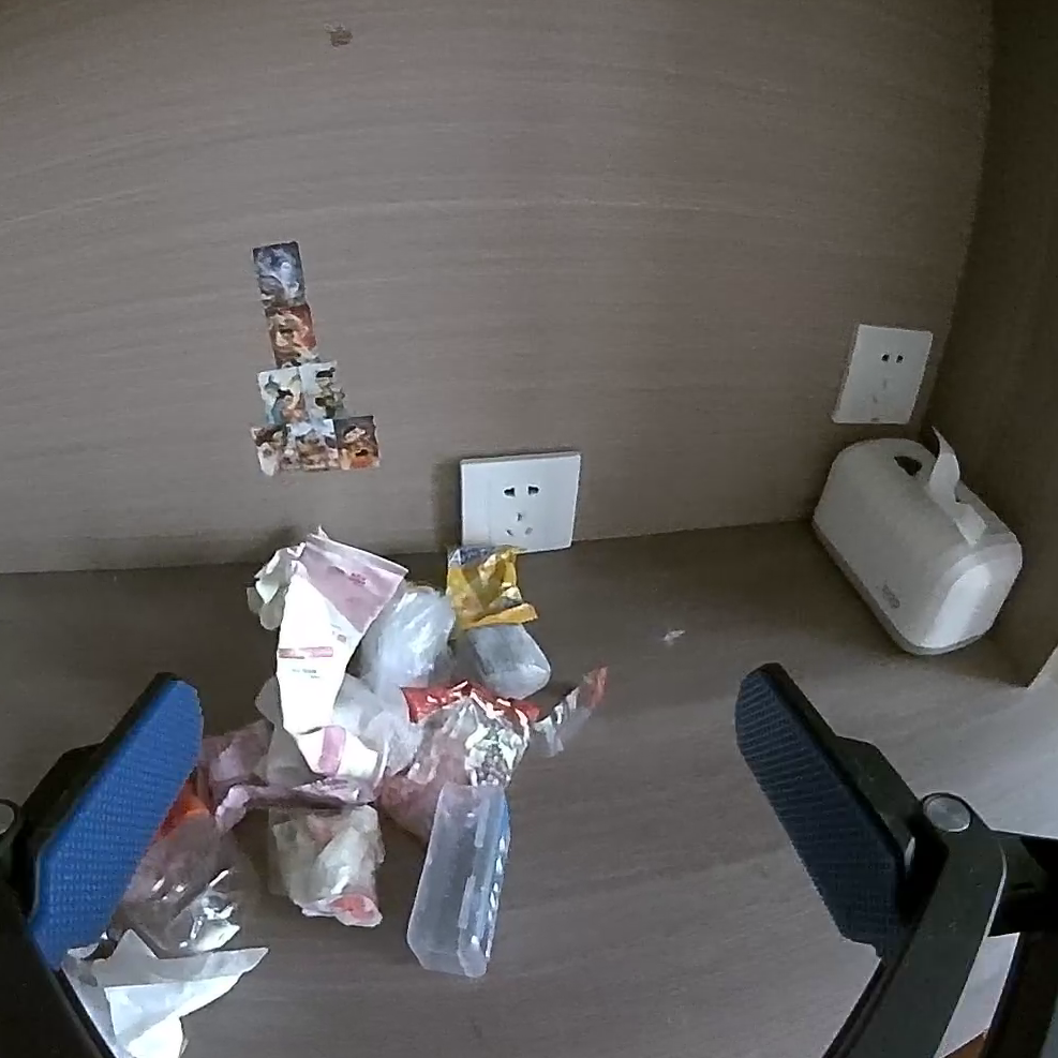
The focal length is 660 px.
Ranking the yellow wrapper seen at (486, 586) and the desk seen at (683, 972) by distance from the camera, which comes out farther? The yellow wrapper
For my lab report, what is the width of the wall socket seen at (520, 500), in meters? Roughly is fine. 0.09m
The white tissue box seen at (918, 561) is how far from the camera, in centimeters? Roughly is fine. 38cm
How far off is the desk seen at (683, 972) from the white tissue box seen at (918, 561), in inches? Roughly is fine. 12in
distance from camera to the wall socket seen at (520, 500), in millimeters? 473mm
